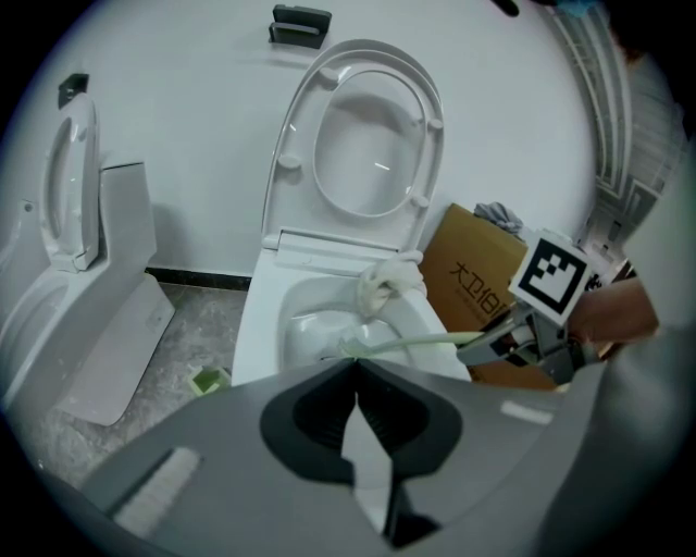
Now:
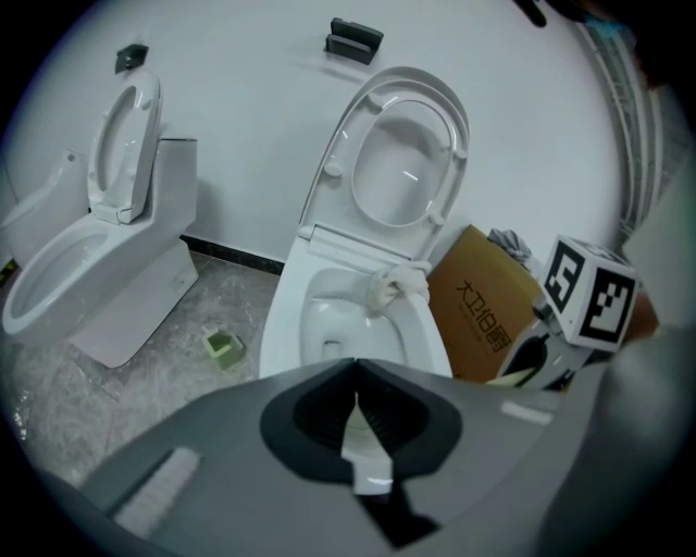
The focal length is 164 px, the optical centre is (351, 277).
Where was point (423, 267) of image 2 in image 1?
[414, 257]
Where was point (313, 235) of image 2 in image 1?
[280, 243]
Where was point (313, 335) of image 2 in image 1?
[304, 355]
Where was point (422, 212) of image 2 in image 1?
[402, 196]
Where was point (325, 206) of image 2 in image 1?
[289, 206]
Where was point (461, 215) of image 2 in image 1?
[442, 194]
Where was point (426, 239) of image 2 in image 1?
[412, 226]
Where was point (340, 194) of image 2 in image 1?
[304, 189]
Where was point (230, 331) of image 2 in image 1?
[216, 365]
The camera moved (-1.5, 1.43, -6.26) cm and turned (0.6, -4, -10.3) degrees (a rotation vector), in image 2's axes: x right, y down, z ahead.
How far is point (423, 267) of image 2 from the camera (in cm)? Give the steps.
Same point in image 1: (414, 257)
Lens distortion: small
With the camera's turn undone = (414, 257) rotated by (-0.6, 4, 10.3) degrees = (430, 271)
Shift in x = 430 - 423 = 7 px, too small to triangulate
Depth by eye ≈ 44.9 cm
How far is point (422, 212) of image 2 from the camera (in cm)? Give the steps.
Same point in image 1: (402, 196)
Lens distortion: small
With the camera's turn undone = (402, 196) rotated by (-0.6, 4, 10.3) degrees = (429, 208)
Shift in x = 429 - 422 = 7 px, too small to triangulate
Depth by eye ≈ 41.0 cm
